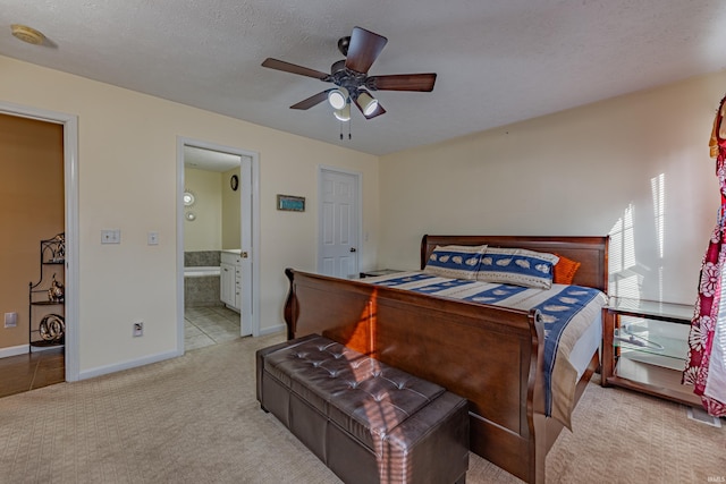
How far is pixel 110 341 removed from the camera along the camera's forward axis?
2.72 m

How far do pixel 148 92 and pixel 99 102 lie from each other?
386 mm

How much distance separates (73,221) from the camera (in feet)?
8.35

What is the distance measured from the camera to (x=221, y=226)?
6.26 m

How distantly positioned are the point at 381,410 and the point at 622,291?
9.12 feet

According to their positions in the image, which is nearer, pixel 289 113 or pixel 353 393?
pixel 353 393

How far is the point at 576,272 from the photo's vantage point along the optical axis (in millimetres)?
3070

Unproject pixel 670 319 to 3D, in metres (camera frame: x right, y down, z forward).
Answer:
(2.20, 0.55, 2.21)

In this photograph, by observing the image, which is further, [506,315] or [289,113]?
[289,113]

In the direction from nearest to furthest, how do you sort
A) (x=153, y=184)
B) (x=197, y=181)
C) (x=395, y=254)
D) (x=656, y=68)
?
(x=656, y=68) → (x=153, y=184) → (x=395, y=254) → (x=197, y=181)

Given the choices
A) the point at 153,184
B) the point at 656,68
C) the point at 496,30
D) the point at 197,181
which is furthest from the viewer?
the point at 197,181

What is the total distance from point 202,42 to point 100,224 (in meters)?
1.79

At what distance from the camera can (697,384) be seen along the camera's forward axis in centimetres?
203

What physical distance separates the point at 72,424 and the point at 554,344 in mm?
2938

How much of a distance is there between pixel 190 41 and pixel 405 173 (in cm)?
329

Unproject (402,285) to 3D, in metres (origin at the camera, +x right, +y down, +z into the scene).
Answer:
(0.37, 0.41, 2.92)

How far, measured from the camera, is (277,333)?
3822 mm

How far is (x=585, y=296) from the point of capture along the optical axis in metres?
2.54

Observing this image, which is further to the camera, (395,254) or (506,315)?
(395,254)

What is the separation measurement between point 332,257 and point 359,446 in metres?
3.32

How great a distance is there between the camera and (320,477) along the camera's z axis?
5.20ft

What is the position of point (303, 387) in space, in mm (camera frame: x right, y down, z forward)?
(-332, 809, 1723)

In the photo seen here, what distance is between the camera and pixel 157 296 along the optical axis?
2973 mm
